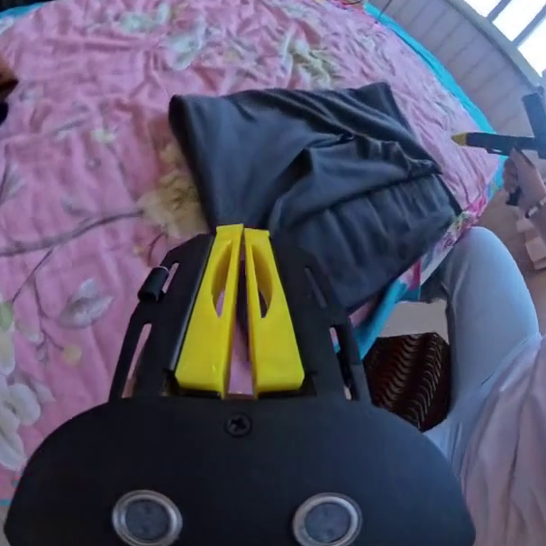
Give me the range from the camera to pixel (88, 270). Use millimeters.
About 243 mm.
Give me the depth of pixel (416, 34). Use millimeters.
About 1356 mm.
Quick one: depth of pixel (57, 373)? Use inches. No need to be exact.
About 8 in.
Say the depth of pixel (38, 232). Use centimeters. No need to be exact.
About 22 cm.
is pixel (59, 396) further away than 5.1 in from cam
Yes.
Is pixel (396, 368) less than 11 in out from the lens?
No.
